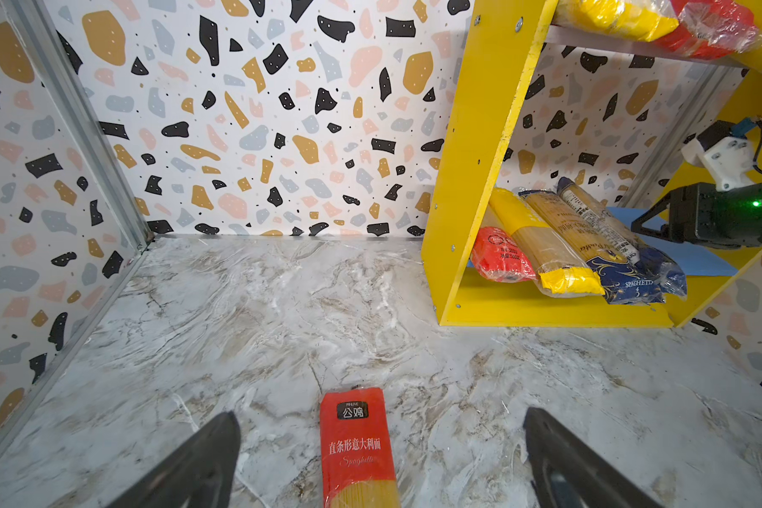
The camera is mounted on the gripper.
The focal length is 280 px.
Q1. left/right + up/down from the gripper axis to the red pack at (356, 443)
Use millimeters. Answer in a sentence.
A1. That's 30 mm to the left and 233 mm down.

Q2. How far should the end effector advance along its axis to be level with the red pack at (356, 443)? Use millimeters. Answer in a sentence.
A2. That'd be 152 mm.

